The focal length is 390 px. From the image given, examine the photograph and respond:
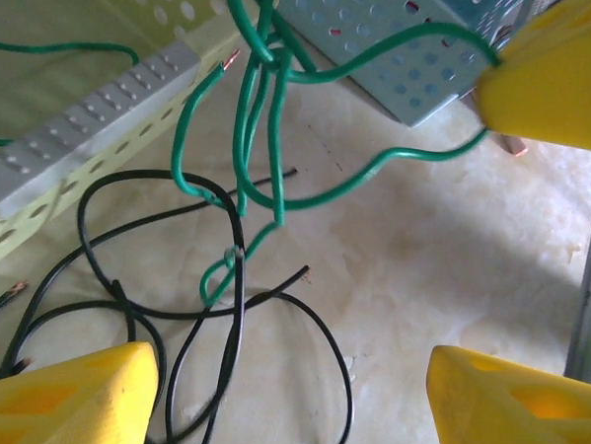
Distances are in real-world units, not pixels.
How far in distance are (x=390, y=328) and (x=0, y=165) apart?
199mm

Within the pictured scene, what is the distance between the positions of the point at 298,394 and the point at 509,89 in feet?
0.517

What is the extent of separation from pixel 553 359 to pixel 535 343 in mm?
18

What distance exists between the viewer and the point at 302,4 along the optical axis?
0.862 feet

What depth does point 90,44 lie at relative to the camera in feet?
0.664

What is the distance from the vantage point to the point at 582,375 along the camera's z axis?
0.281 metres

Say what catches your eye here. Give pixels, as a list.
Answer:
- black cables [129,175]
- loose knot [258,102]

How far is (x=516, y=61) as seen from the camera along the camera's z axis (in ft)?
0.334

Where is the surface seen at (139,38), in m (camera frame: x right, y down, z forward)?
(-0.090, -0.106, 0.221)

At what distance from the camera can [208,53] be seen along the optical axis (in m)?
0.138

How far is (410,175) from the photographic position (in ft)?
0.923

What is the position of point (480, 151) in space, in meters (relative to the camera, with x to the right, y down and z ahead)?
(0.155, -0.059, 0.328)

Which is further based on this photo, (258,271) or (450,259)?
(450,259)

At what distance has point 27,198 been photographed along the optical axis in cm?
10.1

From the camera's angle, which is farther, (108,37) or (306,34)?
(306,34)

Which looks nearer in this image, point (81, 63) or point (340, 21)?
point (81, 63)

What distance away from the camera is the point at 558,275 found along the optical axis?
312 millimetres

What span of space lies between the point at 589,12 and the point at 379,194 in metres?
0.170
